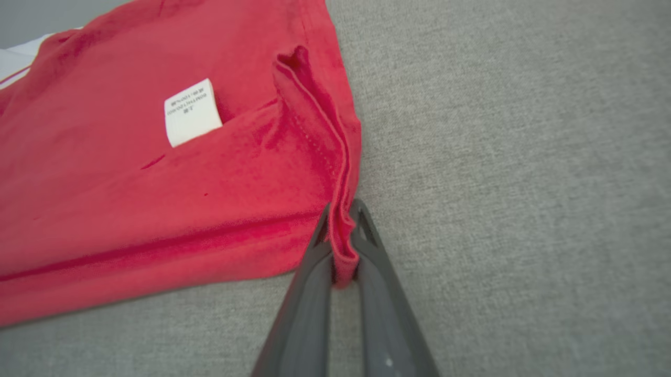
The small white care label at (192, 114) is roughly 27 mm across.
